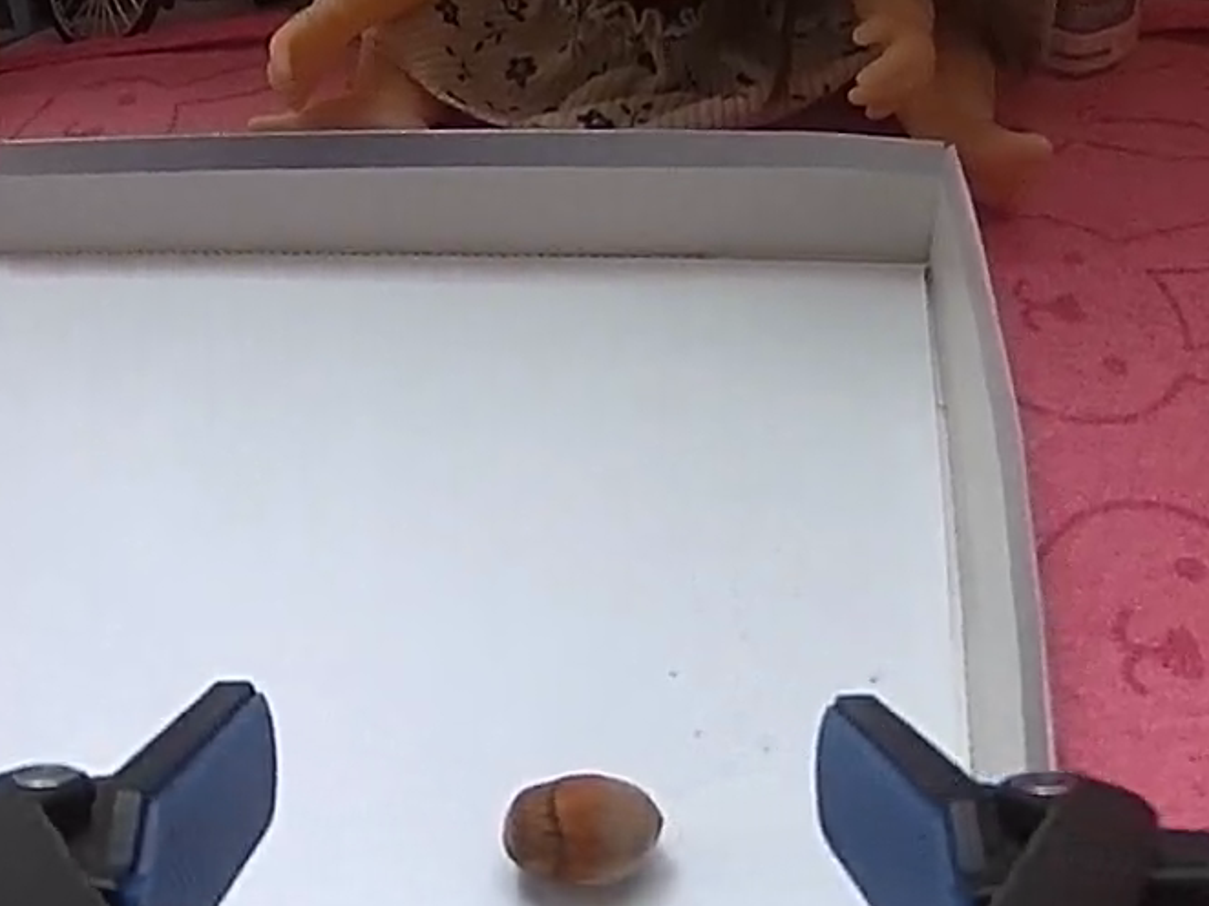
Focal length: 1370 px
(1) Tell me how wide the nut located at (590, 824) is. Tell me briefly.
Solution: Best guess: 24 mm.
(2) Which would the camera see as farther away: the nut located at (590, 824) or the white box tray? Tell me briefly.
Solution: Farther: the white box tray
